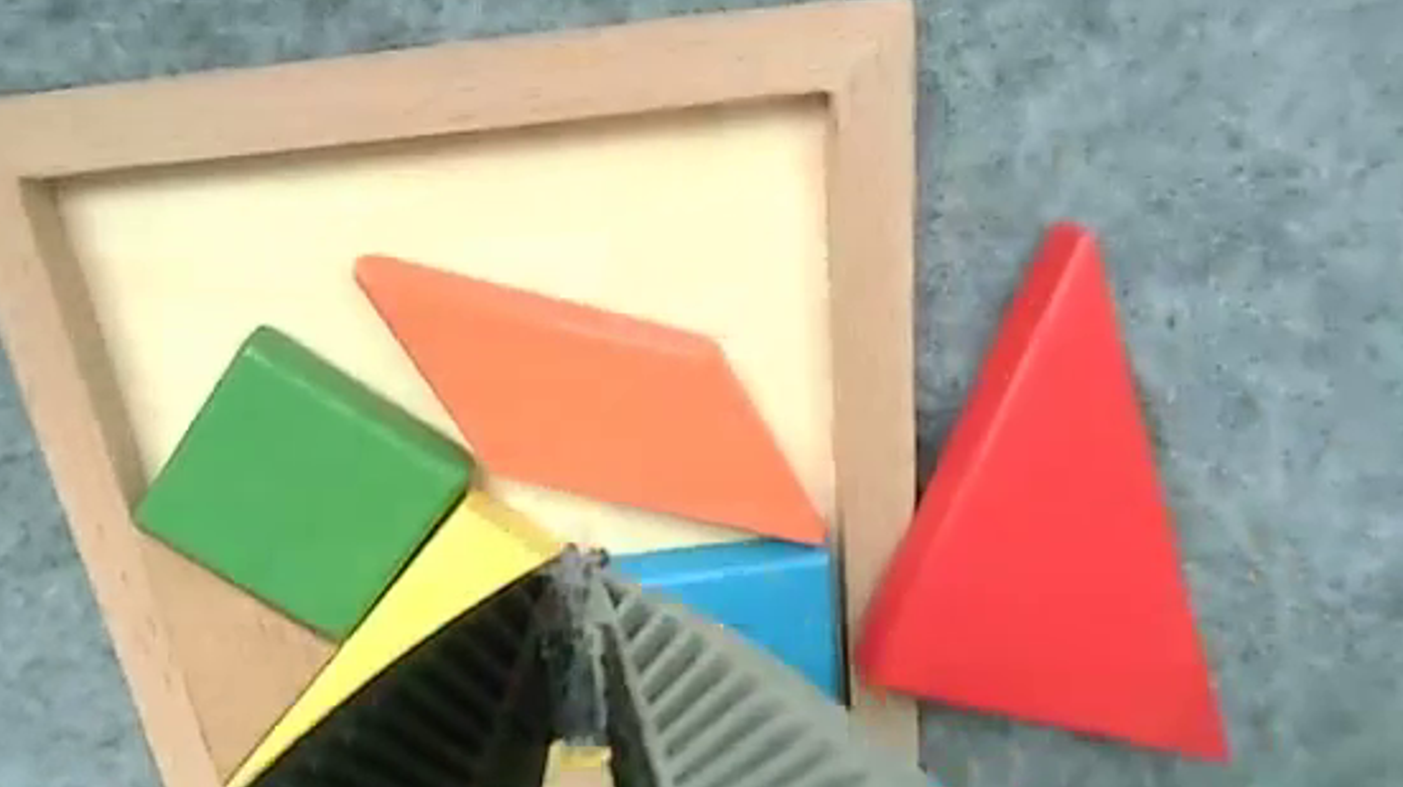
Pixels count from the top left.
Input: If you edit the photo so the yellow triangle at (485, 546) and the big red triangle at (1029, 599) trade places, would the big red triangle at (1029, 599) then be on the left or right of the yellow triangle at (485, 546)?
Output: left
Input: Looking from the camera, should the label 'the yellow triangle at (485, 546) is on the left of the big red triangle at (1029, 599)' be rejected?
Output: no
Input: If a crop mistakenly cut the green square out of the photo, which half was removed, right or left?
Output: left
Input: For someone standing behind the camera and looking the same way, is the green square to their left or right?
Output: left
